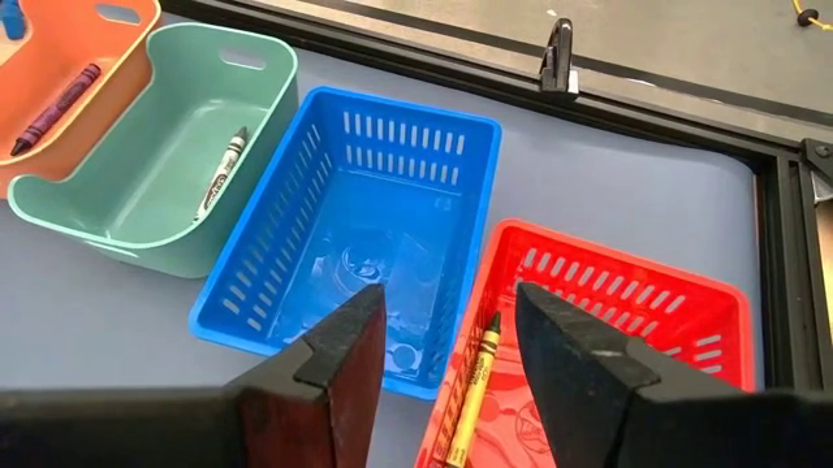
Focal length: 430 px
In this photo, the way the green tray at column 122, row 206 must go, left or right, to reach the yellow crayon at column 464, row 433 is right.
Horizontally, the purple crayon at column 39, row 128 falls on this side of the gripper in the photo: left
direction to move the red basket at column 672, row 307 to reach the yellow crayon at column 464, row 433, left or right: left
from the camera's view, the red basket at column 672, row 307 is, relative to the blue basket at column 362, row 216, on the right.
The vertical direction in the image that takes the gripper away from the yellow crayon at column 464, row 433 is up.
